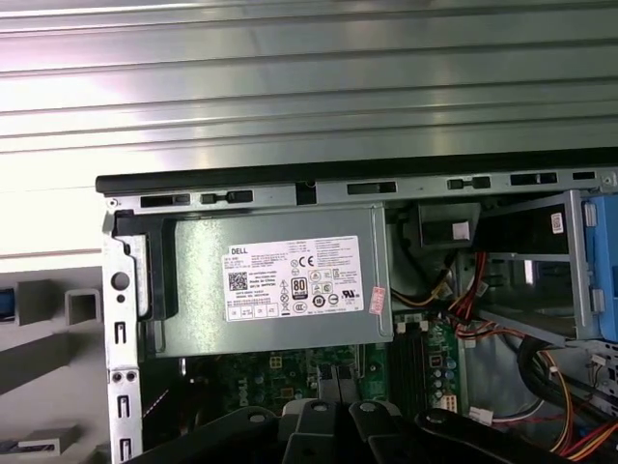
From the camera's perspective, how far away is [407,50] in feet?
1.268

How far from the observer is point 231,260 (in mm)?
215

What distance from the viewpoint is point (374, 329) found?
21.6 centimetres

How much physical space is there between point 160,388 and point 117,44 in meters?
0.333

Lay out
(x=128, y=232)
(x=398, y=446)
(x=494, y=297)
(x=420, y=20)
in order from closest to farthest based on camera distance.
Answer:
(x=398, y=446) < (x=128, y=232) < (x=494, y=297) < (x=420, y=20)

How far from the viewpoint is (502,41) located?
39.0 cm

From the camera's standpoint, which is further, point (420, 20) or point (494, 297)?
point (420, 20)

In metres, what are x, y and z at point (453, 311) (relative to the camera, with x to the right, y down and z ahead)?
(0.123, 0.064, 0.325)

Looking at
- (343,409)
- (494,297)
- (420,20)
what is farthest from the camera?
(420,20)

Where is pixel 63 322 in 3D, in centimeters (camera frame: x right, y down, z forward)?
(-23.5, 8.1, 36.1)

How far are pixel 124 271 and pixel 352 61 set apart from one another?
0.304 m

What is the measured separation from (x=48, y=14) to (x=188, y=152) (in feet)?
0.649

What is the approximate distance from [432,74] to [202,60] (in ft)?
0.764

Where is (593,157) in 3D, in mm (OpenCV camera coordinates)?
(160, -45, 212)

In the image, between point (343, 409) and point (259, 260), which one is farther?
point (259, 260)

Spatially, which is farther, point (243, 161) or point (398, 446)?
point (243, 161)

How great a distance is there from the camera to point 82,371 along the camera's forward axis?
0.359m

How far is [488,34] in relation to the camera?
390mm

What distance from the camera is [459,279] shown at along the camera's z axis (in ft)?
1.189

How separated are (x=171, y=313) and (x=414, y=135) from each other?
11.43 inches

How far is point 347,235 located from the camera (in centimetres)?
21.7

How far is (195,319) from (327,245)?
8.5 cm

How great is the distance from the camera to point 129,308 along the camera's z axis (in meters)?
0.198
